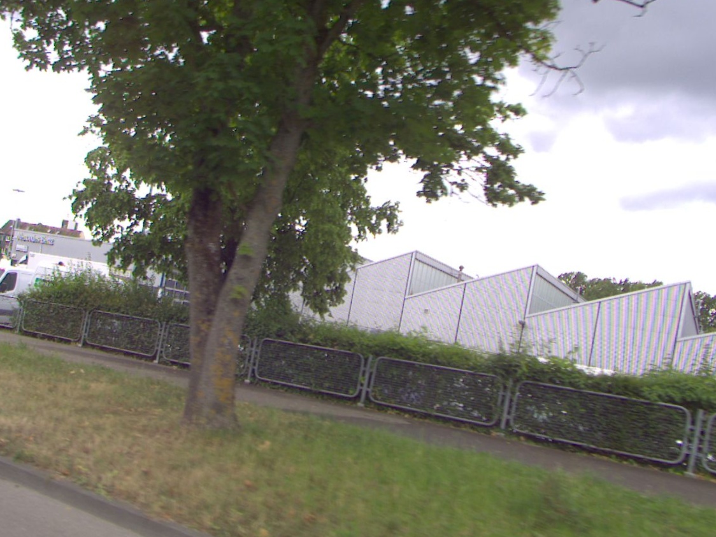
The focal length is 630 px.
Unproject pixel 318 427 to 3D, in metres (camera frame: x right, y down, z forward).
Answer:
(-0.46, 1.76, 7.14)

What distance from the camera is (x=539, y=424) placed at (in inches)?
388

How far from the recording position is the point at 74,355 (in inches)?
490

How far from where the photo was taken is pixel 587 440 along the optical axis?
9.55 meters

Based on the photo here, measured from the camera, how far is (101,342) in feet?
47.4

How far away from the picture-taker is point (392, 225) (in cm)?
1355

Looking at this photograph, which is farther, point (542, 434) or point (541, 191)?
point (542, 434)

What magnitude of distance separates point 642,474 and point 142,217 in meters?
11.3

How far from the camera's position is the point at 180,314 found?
44.1ft

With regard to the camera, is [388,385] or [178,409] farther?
[388,385]

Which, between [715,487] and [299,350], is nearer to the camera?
[715,487]

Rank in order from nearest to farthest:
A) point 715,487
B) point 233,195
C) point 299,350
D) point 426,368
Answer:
point 233,195 < point 715,487 < point 426,368 < point 299,350

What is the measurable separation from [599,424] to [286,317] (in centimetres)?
641

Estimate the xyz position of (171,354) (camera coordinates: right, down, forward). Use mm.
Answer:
(-4063, 1797, 13284)

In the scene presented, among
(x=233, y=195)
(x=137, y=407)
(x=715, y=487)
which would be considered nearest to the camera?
(x=233, y=195)

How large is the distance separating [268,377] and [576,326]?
34095mm

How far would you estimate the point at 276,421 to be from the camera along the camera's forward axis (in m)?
7.12

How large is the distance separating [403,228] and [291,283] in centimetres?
277

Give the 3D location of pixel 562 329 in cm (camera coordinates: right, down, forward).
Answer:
(1337, 390, 4264)

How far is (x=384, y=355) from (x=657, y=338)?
3386 centimetres

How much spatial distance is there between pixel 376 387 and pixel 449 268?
4389cm

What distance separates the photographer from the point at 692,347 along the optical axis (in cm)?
3912

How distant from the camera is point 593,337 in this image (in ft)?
137
